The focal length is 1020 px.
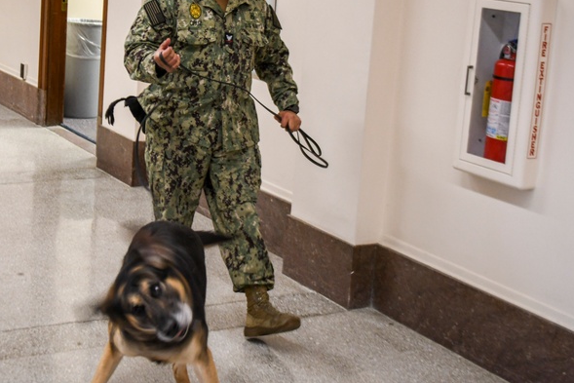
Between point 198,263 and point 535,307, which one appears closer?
point 198,263

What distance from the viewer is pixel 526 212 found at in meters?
3.92

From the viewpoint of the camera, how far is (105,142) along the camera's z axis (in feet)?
23.3

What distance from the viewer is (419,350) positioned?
427cm

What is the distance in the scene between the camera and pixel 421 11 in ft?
14.4

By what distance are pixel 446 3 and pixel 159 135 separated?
4.35 feet

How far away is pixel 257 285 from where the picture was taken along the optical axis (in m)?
4.19

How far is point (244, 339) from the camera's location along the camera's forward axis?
14.1 ft

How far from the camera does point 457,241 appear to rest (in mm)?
4268

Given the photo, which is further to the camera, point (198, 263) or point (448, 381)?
point (448, 381)

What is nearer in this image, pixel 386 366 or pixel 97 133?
pixel 386 366

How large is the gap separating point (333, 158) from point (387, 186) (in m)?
0.29

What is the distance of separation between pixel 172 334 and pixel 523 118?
169cm

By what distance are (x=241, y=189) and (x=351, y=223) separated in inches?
29.1

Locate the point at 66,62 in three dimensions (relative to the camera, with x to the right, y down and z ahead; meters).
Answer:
(-1.96, -1.15, 9.10)

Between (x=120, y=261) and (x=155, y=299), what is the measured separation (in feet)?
8.21

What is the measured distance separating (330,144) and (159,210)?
3.36ft

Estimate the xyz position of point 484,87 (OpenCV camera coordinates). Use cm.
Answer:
(79, -41, 404)

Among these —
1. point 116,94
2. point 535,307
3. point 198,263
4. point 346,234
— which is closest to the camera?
point 198,263

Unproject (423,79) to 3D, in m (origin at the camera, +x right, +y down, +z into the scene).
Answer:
(0.59, -0.49, 4.40)

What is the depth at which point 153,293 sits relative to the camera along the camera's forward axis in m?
2.72

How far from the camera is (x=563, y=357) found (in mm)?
3745

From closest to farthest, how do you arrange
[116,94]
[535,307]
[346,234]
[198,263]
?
[198,263], [535,307], [346,234], [116,94]
